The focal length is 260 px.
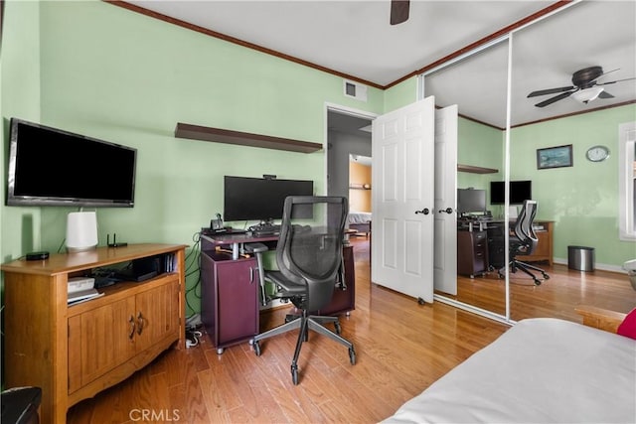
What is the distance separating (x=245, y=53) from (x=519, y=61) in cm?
281

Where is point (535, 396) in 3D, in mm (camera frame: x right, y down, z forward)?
(479, 408, 572)

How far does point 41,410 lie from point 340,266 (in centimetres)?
169

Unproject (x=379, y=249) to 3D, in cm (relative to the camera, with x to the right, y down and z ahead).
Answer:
(79, 49, 336)

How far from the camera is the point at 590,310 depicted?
3.59 feet

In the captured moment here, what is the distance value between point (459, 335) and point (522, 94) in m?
2.75

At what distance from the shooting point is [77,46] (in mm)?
1852

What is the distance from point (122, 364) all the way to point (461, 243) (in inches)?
150

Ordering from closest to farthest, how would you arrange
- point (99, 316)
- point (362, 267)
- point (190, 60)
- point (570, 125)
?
point (99, 316), point (190, 60), point (570, 125), point (362, 267)

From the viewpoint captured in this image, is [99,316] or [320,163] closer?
[99,316]

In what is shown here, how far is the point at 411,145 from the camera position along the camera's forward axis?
2912 mm

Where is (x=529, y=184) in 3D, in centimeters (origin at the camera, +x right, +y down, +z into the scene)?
(233, -31, 286)

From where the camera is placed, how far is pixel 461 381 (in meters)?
0.63

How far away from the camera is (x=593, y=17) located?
212cm

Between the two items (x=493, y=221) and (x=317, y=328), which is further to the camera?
(x=493, y=221)

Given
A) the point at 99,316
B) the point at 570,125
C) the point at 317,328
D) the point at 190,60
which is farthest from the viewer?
the point at 570,125

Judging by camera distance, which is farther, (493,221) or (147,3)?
(493,221)

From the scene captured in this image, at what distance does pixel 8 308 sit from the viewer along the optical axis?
123 cm

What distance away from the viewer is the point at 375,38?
251cm

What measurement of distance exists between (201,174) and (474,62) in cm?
309

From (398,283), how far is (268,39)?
9.72 ft

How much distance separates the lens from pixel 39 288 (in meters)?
1.16

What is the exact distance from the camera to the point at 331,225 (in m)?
1.82
